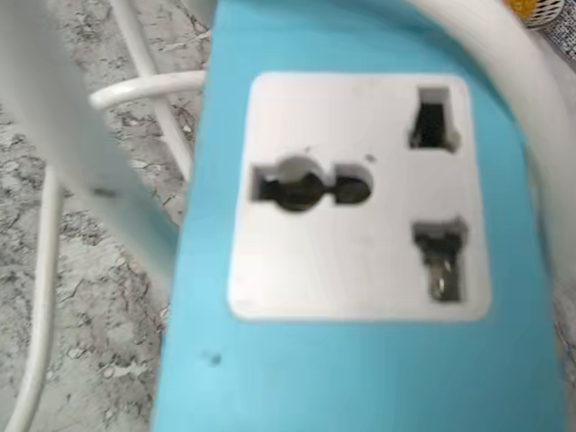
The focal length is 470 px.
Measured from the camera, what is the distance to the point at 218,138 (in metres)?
0.07

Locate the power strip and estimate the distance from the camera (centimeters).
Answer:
[357,374], 6.3 centimeters

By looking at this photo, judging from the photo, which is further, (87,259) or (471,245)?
(87,259)

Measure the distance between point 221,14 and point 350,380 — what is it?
0.182ft

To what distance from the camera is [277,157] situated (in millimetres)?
70

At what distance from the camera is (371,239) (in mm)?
66

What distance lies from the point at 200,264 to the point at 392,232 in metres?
0.03

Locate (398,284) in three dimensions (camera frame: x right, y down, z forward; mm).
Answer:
(15, 8, 64)

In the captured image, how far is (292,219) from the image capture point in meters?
0.07

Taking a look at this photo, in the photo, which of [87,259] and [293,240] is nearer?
[293,240]

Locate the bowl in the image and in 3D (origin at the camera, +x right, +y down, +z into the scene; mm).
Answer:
[551,1], at (289, -218, 454)

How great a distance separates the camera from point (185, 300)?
0.224 feet

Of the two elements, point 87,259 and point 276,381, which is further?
point 87,259

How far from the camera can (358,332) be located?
64 millimetres

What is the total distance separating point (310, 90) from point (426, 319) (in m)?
0.04

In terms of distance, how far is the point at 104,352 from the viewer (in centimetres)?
28.4

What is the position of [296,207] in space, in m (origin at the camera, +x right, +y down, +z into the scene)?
(0.002, -0.002, 0.073)

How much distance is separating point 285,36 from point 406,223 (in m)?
0.03

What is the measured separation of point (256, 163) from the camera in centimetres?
7.0
